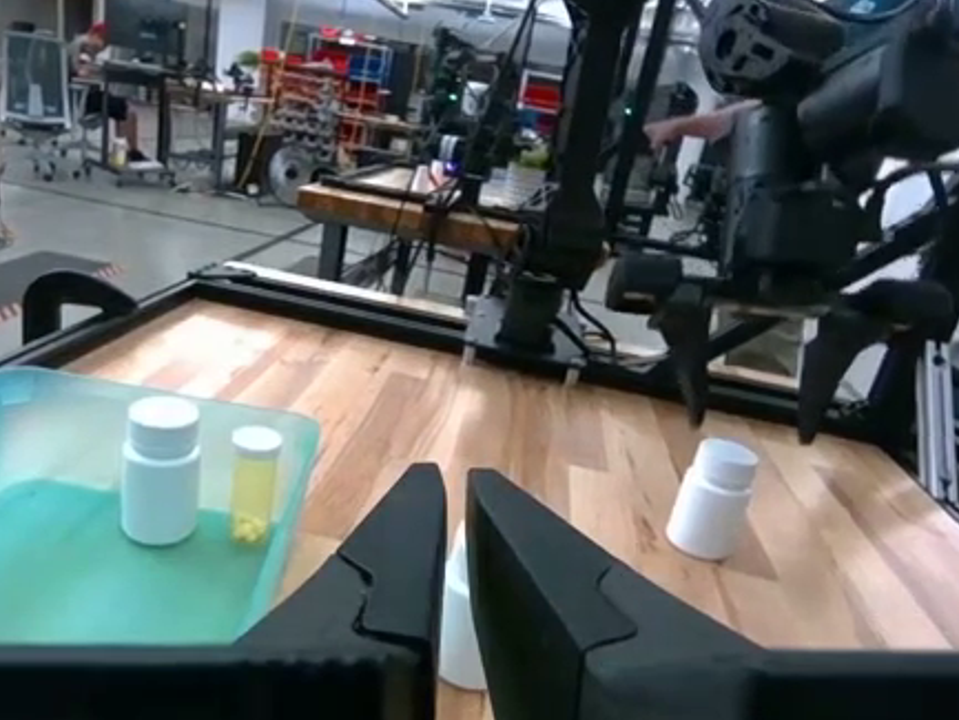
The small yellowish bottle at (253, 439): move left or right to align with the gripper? right
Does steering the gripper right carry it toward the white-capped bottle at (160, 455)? no
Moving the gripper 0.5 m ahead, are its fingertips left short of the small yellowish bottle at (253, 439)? no
